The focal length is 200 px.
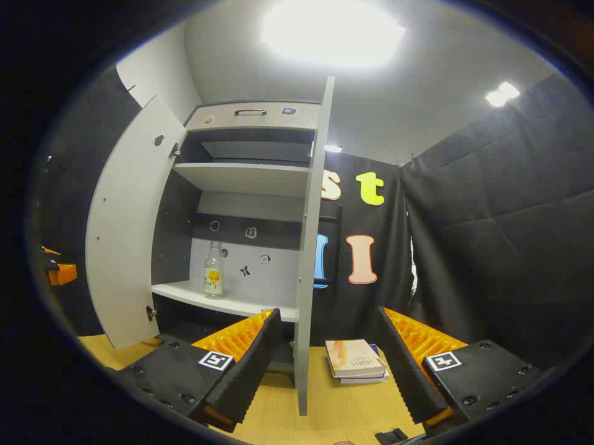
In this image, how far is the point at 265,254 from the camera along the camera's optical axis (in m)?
0.767

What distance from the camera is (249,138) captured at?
2.173 ft

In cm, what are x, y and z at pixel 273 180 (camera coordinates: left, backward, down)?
(8.3, -66.2, -16.3)

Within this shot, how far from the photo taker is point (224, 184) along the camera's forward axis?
73.4 cm

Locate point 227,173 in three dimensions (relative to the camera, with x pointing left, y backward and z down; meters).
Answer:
(0.245, -0.631, -0.188)

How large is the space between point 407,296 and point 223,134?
1.309 metres

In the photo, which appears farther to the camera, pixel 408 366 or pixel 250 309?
pixel 250 309

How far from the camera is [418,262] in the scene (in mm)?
938

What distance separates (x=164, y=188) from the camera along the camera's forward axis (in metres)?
0.564

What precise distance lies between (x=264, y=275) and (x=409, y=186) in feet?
3.516

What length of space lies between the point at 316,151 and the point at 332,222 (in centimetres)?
78.0

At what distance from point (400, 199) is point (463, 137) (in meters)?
0.631

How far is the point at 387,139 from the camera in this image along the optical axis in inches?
54.02

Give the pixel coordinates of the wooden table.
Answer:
[330, 401]

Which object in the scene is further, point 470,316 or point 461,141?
point 461,141

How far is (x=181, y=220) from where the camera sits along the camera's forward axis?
69.4cm

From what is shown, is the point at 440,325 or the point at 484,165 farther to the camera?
the point at 440,325

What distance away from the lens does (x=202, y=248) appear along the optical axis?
77.1 cm
